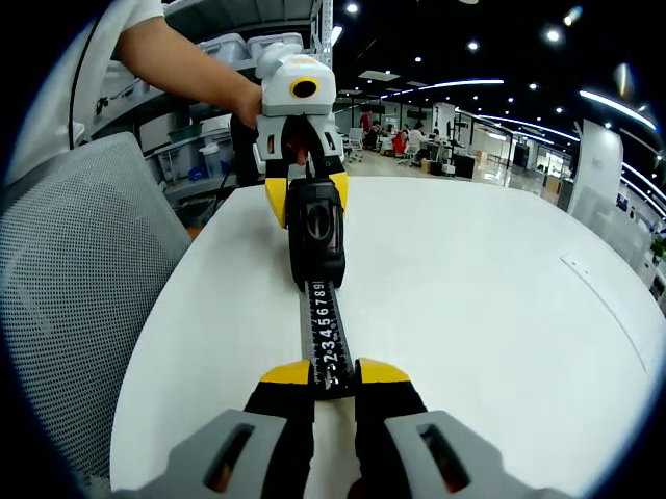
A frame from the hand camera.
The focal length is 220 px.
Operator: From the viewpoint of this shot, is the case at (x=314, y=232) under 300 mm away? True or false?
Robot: True.
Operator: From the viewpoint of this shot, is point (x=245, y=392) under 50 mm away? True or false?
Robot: False.
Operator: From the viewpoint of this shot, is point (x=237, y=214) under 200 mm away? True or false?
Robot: False.
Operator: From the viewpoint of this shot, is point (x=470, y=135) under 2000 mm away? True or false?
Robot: False.
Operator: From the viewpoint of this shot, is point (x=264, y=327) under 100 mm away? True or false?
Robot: False.
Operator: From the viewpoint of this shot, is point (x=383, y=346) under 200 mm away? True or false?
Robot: True.
